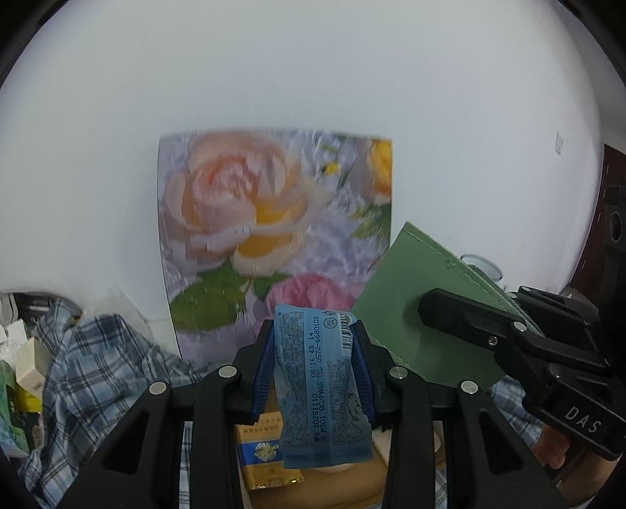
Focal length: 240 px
### How far would I have to move to get from the surface at <274, 62> to the surface at <149, 177> in a straight line?
I'd say 0.226 m.

### Looking at this photo, what's the depth of the surface at <432, 87>?
0.303 m or so.

### Quick one: depth of the surface at <290, 354>?
Around 0.091 m.

### Please give distance of the surface at <290, 354> from the surface at <155, 369>.
That's roughly 0.263 m.

### The surface at <149, 177> — depth?
0.252 m.

### Quick one: depth of the surface at <155, 369>?
Depth: 0.240 m.

### Checking: how far is the surface at <223, 113> from my camera right now?
0.247 m.

